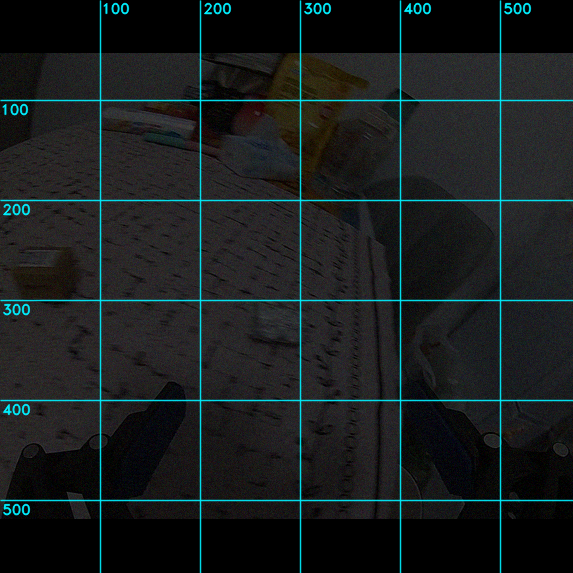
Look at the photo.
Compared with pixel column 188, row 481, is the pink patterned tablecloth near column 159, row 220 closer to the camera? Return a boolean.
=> False
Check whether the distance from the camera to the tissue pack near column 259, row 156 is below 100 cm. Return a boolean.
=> True
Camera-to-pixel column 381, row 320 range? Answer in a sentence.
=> It's 32.5 cm away.
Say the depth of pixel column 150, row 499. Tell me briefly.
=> Somewhere near 10.1 cm.
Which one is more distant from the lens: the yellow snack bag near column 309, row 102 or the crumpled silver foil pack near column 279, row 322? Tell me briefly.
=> Farther: the yellow snack bag
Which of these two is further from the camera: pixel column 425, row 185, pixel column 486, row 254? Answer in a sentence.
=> Pixel column 425, row 185 sits farther back.
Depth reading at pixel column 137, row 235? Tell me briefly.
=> Close to 24.4 cm.
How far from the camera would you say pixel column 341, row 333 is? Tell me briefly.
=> 26.9 cm or so.
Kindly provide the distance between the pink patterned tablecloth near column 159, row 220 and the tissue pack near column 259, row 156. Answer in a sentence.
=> My estimate is 24.1 cm.
